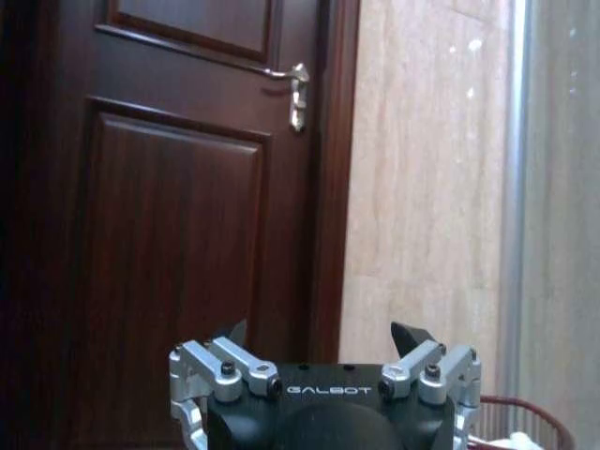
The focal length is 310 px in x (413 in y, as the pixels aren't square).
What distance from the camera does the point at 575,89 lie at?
1009mm

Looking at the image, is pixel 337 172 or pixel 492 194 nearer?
pixel 337 172

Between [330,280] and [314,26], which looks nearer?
[330,280]

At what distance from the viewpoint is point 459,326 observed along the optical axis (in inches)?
33.20

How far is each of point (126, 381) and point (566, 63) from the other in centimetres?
148.8

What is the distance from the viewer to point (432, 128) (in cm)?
85.5

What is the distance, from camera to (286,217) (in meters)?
0.835

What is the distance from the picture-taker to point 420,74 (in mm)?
852

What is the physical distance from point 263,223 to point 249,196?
0.216ft

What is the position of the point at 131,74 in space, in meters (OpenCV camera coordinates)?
(-0.431, -0.285, 0.747)

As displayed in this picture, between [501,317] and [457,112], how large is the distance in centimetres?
46.3

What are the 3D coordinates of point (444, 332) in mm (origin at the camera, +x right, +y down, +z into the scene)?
(380, 214, 829)

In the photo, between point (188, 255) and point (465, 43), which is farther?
point (465, 43)

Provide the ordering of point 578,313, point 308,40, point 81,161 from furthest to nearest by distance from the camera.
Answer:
point 578,313 → point 308,40 → point 81,161

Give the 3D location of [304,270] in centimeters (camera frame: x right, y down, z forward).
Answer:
(-0.4, 8.4, 81.2)

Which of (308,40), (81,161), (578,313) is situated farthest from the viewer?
(578,313)

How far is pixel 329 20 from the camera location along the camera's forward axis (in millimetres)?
813

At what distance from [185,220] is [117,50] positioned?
0.352 metres

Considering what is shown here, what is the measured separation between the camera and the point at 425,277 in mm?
823

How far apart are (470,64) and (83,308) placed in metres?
1.145

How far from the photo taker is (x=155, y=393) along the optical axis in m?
0.740

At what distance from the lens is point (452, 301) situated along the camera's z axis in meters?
0.842

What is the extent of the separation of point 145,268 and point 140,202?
124 mm
